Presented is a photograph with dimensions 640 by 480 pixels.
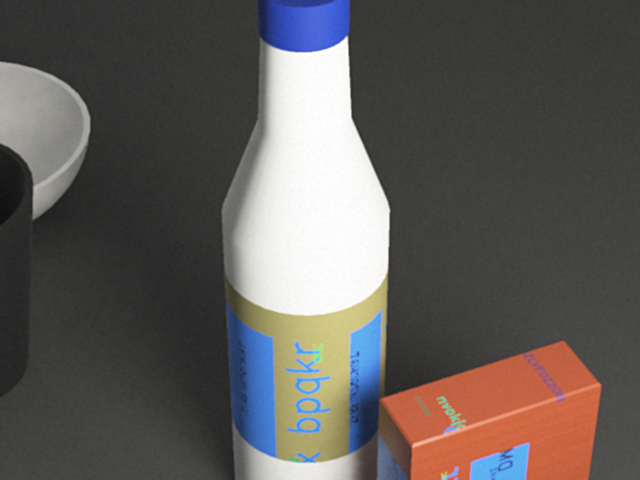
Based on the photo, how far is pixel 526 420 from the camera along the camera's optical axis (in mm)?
588

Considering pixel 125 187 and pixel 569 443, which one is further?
pixel 125 187

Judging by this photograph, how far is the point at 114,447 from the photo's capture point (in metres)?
0.698

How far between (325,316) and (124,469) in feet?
0.475

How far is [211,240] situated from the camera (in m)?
0.805

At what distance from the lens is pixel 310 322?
1.939ft

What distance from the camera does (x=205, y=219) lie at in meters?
0.818

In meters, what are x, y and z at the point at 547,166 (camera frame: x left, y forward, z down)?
(-0.116, 0.852, -0.037)

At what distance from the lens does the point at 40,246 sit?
0.802 meters

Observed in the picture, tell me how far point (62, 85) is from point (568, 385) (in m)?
0.349

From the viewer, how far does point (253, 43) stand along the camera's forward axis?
0.944 meters

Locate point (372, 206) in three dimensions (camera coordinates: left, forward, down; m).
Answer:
(-0.018, 0.582, -0.012)

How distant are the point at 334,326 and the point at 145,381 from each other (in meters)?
0.160

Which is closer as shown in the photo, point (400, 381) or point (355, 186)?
point (355, 186)

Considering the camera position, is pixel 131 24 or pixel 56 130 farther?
pixel 131 24

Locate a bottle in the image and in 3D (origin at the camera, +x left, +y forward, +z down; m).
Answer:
[305, 262], at (0.005, 0.574, 0.008)

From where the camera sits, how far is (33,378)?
0.731 metres

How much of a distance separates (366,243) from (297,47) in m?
0.080
